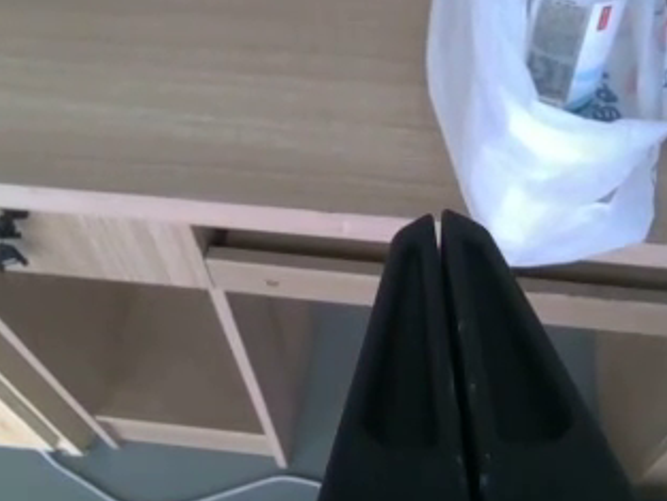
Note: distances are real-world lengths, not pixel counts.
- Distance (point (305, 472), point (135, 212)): 68.9 cm
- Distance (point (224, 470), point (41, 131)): 70.4 cm
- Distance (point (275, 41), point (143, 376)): 61.3 cm
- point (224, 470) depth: 108.1 cm
